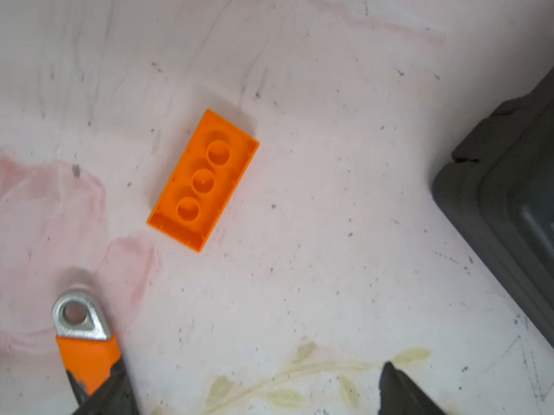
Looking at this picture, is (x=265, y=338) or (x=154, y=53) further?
(x=265, y=338)

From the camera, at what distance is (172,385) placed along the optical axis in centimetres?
19.0

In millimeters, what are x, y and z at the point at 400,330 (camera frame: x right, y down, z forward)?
(80, 76, 216)

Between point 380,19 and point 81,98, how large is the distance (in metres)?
0.165

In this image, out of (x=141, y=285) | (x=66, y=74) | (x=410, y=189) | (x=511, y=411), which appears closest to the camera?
(x=66, y=74)

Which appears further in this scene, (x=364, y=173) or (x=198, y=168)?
(x=364, y=173)

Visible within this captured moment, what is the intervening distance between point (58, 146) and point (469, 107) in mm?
233

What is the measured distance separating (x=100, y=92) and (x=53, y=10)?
40mm

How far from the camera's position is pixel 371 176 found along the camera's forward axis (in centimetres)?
19.6

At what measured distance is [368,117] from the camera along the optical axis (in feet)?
0.624

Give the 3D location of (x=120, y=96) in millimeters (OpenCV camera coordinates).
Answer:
(-81, -54, 162)

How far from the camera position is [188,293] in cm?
18.4

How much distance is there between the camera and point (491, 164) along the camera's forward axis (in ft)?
0.529

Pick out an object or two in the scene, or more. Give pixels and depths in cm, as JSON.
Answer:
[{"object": "lone long orange lego brick", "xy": [203, 179], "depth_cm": 16.3}]

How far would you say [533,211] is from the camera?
14.5 centimetres

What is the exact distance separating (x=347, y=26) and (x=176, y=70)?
9.6 centimetres

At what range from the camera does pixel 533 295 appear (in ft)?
0.615

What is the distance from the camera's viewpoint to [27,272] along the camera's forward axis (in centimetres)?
16.5
